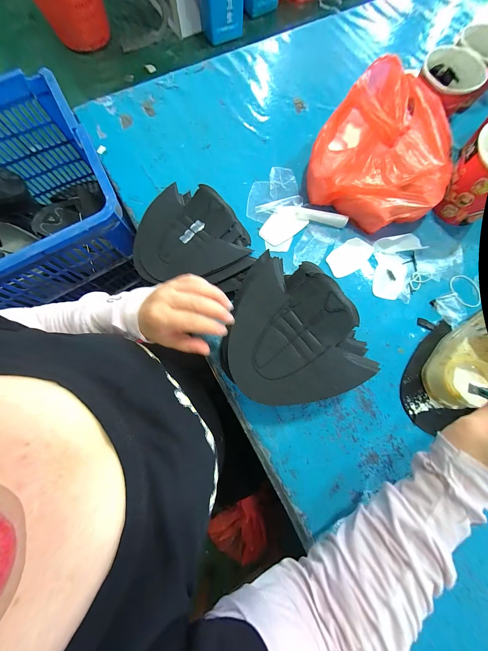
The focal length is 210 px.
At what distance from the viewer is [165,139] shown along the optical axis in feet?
1.439

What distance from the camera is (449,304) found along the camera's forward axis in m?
0.374

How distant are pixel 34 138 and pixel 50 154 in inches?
1.62

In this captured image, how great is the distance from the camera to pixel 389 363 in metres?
0.358

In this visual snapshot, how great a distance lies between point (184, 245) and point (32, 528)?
0.354 m

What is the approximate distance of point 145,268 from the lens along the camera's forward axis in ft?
1.206

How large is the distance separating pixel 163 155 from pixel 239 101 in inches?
8.28

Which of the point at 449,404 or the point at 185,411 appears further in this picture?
the point at 449,404

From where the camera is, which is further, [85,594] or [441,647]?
[441,647]

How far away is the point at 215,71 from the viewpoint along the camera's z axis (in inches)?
19.16

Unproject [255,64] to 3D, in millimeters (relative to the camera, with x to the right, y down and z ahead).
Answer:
(26, -607, 490)

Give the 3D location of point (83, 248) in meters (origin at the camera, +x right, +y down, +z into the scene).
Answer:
(-0.303, -0.146, 0.398)

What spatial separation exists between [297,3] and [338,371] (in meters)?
2.662

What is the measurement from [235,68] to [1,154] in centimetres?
60.0

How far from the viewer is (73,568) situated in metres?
0.123

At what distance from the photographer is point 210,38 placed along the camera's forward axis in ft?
4.600

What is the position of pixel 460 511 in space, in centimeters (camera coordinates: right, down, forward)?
(21.2, 18.2, 20.5)

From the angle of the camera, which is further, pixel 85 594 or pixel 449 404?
pixel 449 404

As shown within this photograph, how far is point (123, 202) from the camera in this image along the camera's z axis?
408mm

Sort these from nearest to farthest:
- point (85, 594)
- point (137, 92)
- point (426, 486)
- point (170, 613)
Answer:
1. point (85, 594)
2. point (170, 613)
3. point (426, 486)
4. point (137, 92)

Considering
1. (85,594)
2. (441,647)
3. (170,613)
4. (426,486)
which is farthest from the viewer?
(441,647)

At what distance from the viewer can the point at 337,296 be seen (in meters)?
0.272
